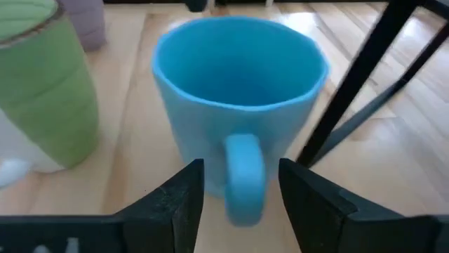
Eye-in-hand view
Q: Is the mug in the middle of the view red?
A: No, the mug in the middle is light blue.
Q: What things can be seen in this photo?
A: Blue mug, green and white cup, purplish object, black bars, wooden surface, gripper fingers
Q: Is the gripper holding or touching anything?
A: Not clearly; its fingers are around a mug handle
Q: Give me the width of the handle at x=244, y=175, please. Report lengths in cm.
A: roughly 1.5 cm
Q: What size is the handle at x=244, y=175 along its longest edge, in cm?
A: roughly 3.6 cm
